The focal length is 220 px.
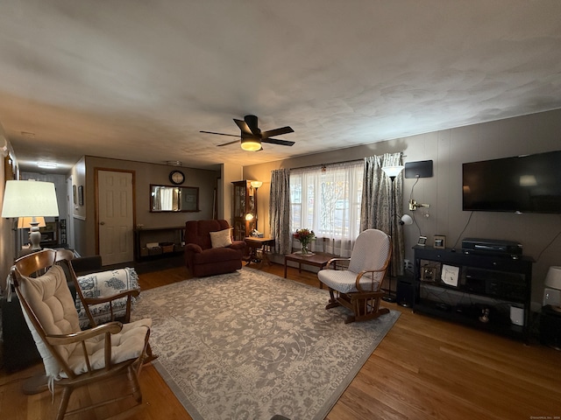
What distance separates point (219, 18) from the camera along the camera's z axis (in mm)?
1275

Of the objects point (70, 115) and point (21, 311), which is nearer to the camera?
point (21, 311)

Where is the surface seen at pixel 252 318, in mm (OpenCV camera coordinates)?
(-335, 1313, 2697)

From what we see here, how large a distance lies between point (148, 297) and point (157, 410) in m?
2.06

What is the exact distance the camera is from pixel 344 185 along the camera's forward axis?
13.6 ft

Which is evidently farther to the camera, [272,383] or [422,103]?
[422,103]

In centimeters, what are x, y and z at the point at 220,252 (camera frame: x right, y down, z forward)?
(-115, 82, 427)

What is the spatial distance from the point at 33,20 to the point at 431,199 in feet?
13.8

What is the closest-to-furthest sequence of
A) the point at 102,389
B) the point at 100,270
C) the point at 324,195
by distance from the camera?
1. the point at 102,389
2. the point at 100,270
3. the point at 324,195

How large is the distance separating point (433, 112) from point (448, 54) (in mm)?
1130

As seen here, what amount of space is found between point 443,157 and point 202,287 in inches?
162

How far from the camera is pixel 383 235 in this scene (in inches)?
115

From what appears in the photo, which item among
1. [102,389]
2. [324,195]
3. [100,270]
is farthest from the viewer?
[324,195]

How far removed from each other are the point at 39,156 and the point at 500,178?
27.4 feet

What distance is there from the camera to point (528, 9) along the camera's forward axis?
1202mm

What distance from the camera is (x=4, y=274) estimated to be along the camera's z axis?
2.71 m

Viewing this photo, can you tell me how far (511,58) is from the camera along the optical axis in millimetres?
1599

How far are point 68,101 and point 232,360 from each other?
303cm

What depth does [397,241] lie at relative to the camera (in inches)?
136

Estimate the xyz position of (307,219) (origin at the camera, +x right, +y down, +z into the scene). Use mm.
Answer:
(566, 195, 4707)

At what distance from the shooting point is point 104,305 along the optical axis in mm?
2418

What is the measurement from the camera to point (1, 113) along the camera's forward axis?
2.55 meters

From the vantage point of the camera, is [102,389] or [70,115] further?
[70,115]
